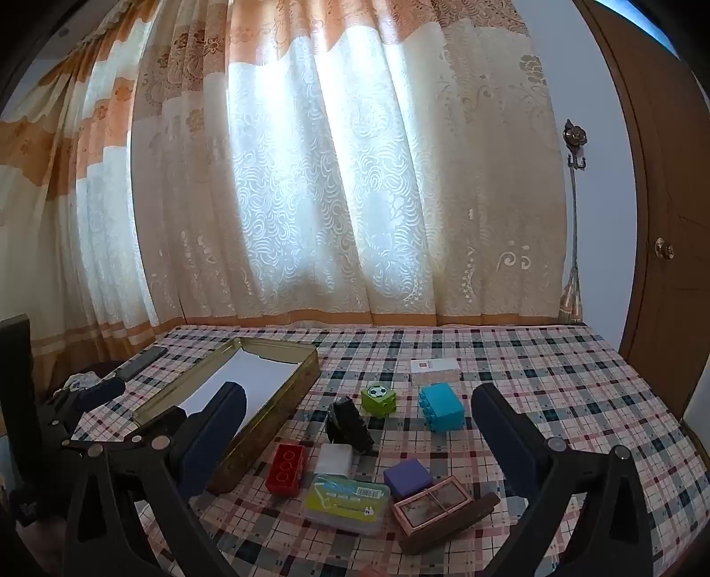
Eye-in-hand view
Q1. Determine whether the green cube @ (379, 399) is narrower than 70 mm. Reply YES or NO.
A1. YES.

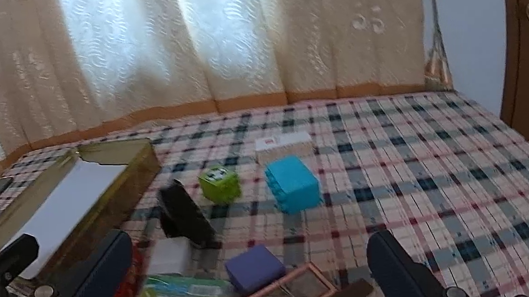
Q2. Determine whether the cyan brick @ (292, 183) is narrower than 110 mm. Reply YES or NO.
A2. YES.

